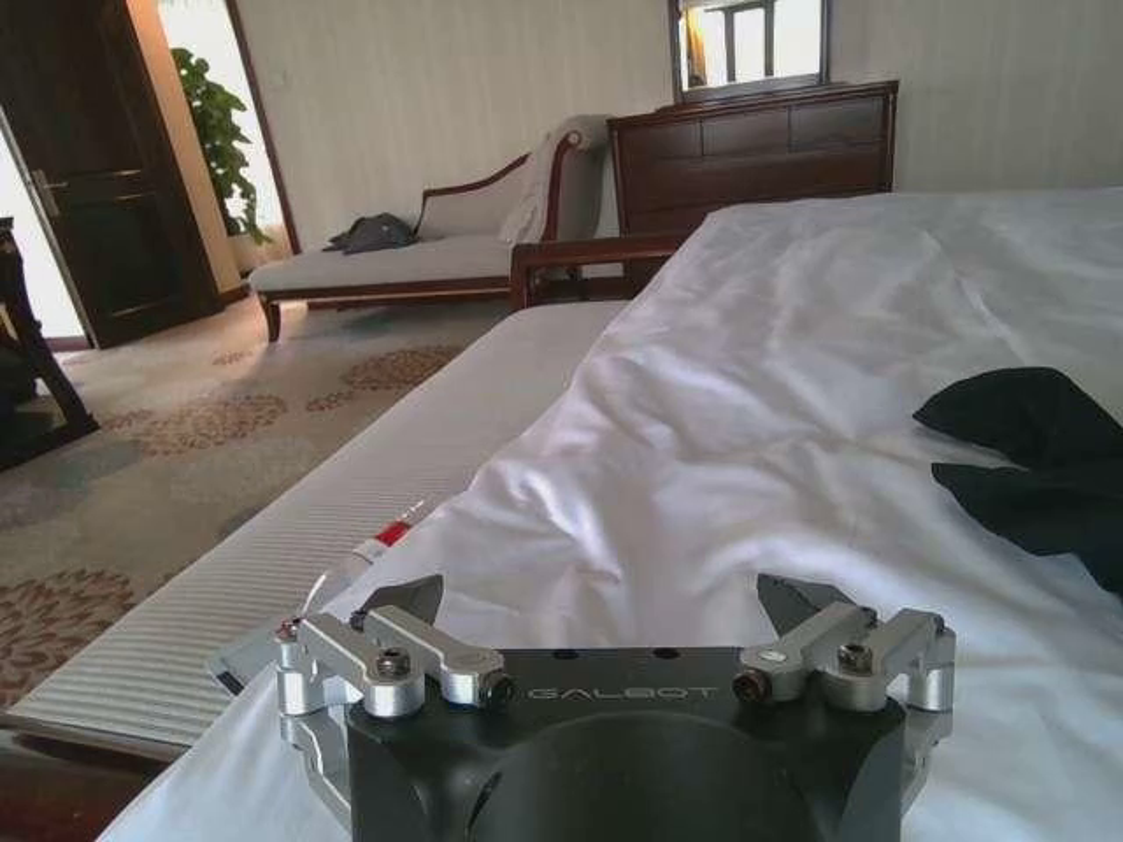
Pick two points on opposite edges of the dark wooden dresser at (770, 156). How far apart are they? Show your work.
Physical size: about 112.5 cm
Edges: (617, 177), (891, 140)
Apparent size = sqrt((891 - 617)^2 + (177 - 140)^2) = 276 px
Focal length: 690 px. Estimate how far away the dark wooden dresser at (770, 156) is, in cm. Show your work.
Depth = focal length * physical size / apparent size = 690 * 112.5 / 276 = 281.2 cm
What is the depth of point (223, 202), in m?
5.007
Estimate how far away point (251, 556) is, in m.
0.781
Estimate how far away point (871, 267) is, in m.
0.906
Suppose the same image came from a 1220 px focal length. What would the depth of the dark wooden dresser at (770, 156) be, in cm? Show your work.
Depth = focal length * physical size / apparent size = 1220 * 112.5 / 276 = 497.3 cm
